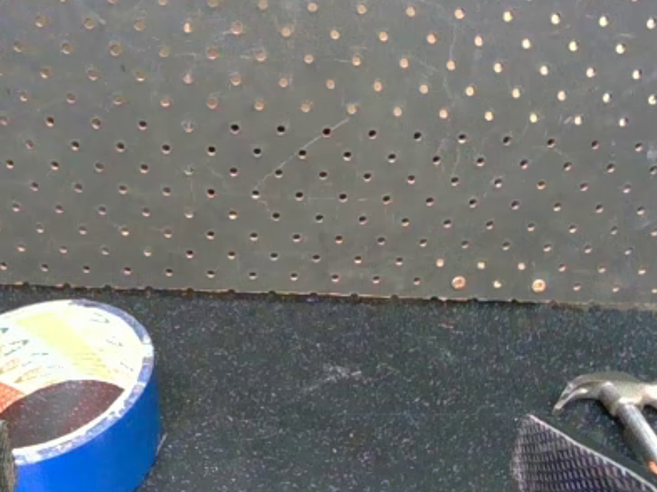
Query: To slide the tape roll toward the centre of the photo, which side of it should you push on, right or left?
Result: left
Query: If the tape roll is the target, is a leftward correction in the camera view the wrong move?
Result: no
